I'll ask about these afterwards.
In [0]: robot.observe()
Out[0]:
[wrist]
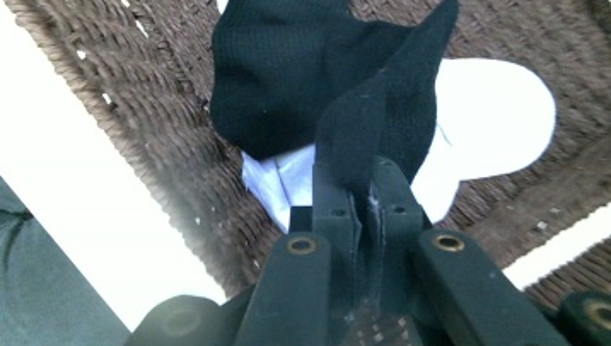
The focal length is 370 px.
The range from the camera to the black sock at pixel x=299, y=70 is 21.4 cm.
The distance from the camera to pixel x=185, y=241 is 15.4 cm.
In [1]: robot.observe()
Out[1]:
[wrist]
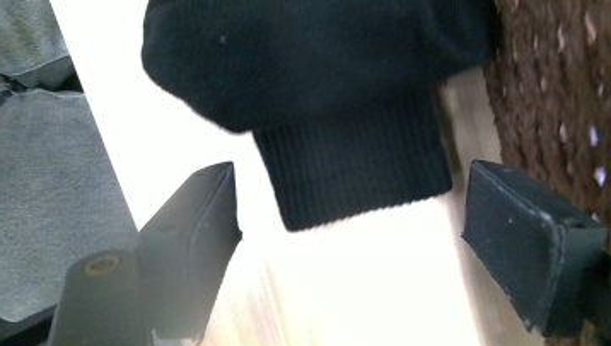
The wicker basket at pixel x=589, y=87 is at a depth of 9.0 cm.
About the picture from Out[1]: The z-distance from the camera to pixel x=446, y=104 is 15.3 cm.
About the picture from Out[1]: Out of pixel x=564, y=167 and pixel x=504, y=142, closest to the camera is pixel x=564, y=167.
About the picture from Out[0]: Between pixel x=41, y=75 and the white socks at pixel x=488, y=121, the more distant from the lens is pixel x=41, y=75.
